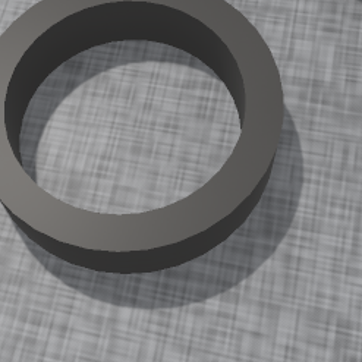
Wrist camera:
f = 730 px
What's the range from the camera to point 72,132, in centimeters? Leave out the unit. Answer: 25.1
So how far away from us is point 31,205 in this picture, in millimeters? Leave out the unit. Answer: 215
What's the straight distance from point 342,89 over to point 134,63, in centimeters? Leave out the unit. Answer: 7.1
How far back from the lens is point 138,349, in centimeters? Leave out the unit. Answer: 22.3
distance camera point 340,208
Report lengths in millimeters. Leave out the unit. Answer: 240
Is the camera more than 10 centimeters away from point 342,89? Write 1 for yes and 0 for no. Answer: 1
